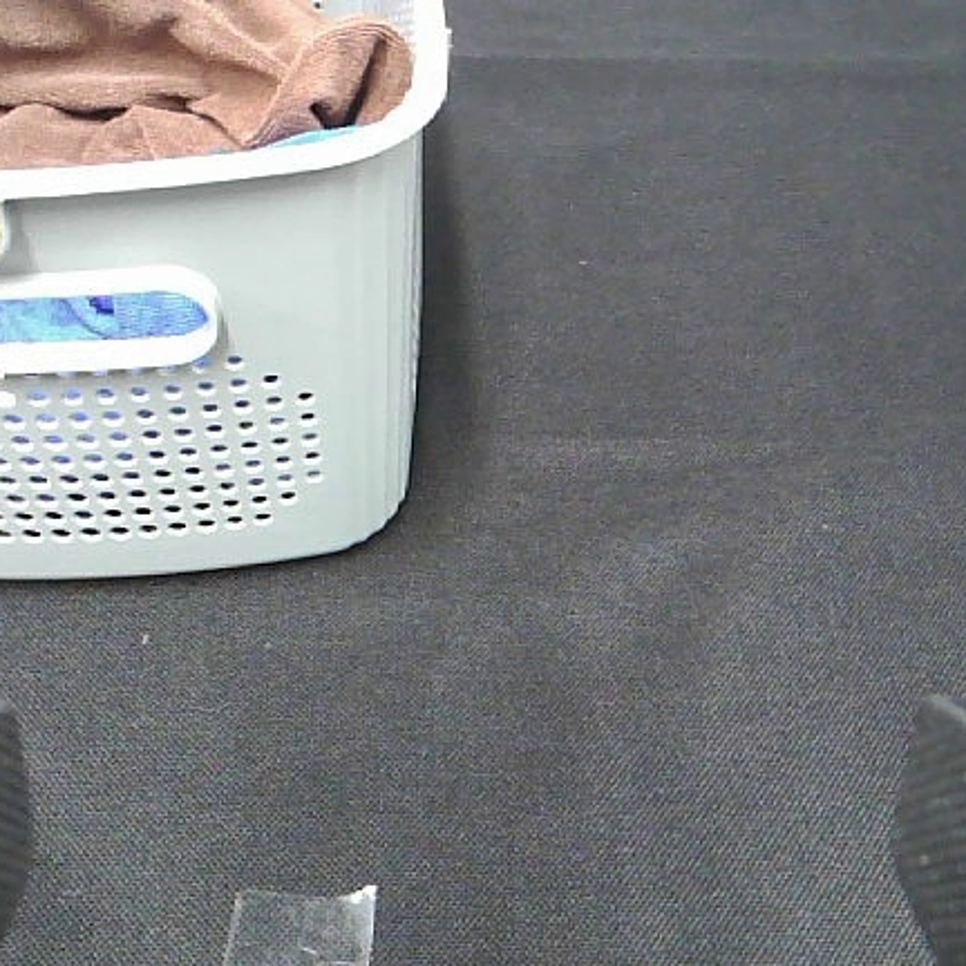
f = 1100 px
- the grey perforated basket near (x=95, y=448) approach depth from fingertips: 249 mm
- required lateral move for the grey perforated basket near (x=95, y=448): left
